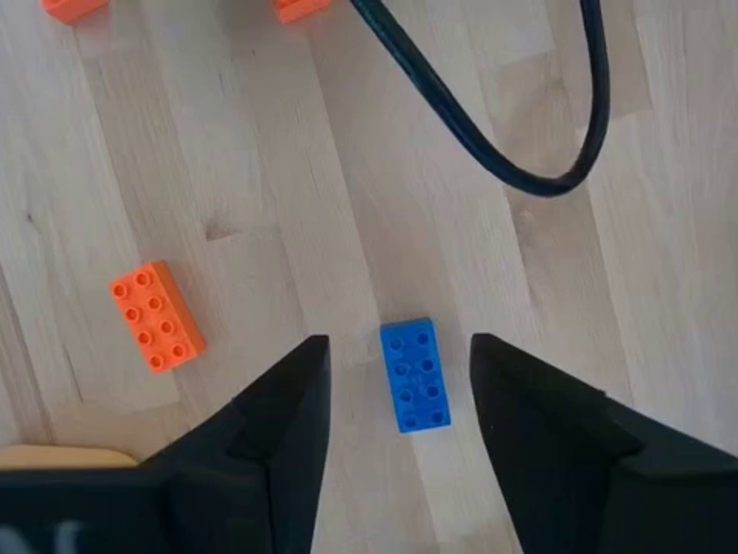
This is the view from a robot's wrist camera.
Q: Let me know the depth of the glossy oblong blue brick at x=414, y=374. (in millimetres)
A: I'd say 300 millimetres.
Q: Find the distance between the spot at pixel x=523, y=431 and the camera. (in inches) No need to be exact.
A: Depth: 3 inches.
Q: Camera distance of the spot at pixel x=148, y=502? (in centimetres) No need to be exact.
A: 3 centimetres from the camera.
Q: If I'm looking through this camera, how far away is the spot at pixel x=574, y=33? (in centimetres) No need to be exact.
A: Approximately 30 centimetres.
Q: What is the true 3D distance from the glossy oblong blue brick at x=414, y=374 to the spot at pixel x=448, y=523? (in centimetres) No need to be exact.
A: I get 11 centimetres.
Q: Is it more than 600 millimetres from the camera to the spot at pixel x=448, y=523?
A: No.
